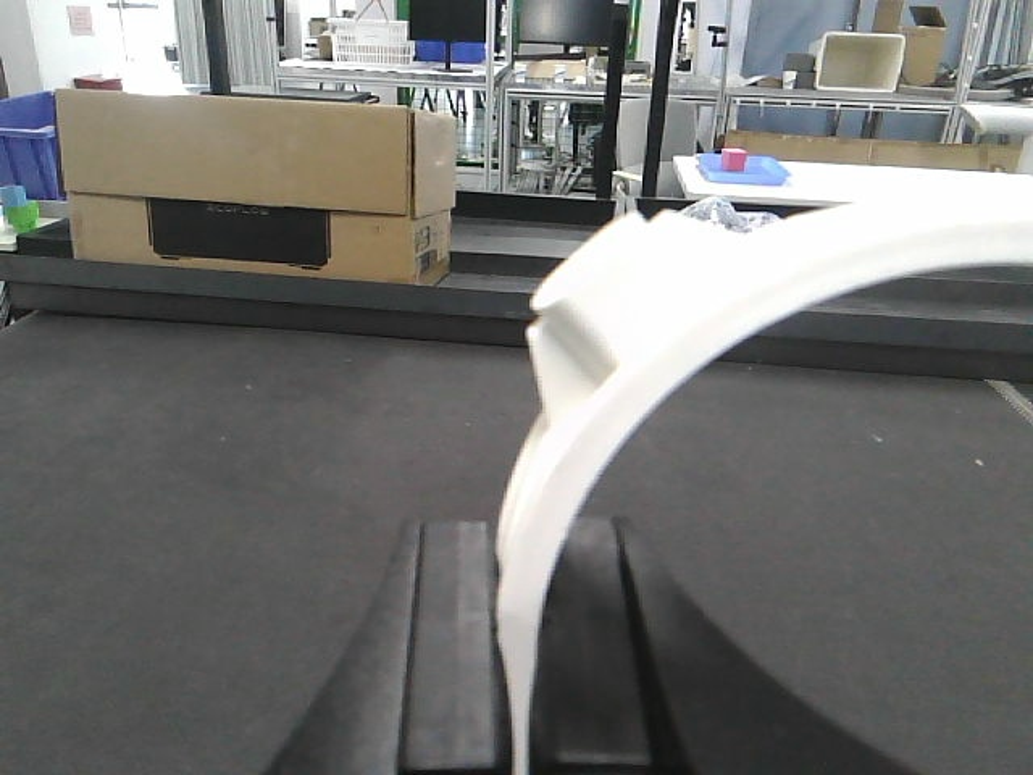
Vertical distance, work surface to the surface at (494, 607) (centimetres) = 35.1
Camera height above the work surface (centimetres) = 41.1
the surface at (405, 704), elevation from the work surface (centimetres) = 35.0
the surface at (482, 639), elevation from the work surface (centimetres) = 35.0
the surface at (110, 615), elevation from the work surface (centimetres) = 0.0
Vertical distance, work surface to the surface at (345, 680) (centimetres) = 34.9
